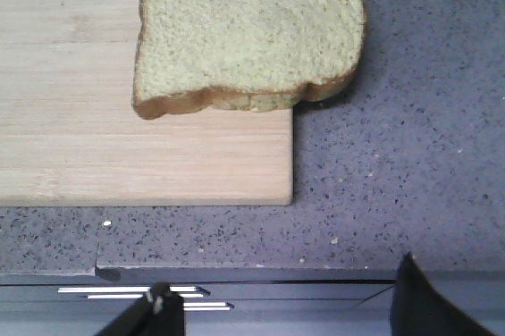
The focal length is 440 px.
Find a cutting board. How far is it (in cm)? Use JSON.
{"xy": [73, 145], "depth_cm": 26.7}
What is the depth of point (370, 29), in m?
0.31
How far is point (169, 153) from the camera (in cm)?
26.3
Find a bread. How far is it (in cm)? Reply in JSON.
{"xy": [246, 48], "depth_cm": 26.5}
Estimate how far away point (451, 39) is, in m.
0.30
